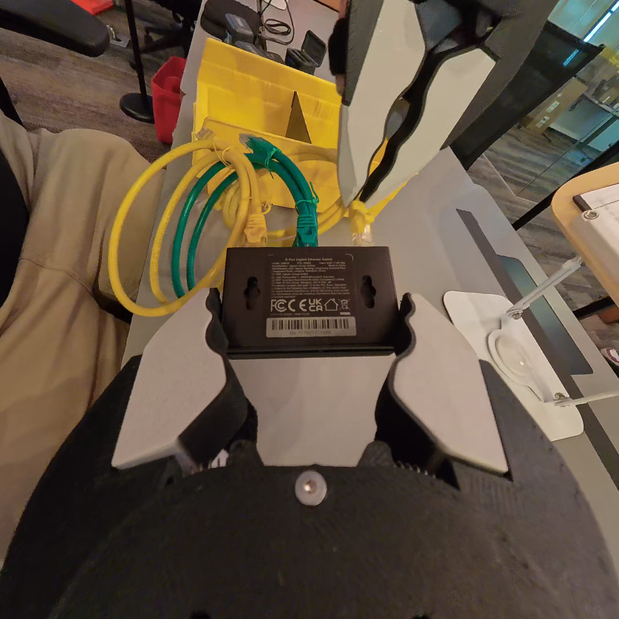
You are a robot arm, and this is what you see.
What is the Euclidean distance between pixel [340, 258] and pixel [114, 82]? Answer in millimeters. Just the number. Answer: 2241
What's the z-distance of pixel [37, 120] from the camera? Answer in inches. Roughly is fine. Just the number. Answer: 47
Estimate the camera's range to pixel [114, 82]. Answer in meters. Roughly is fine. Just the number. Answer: 1.53
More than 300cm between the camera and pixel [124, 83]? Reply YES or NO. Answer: NO
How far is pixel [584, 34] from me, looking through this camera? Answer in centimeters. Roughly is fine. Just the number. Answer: 389
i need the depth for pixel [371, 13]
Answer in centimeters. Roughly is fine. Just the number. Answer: 11
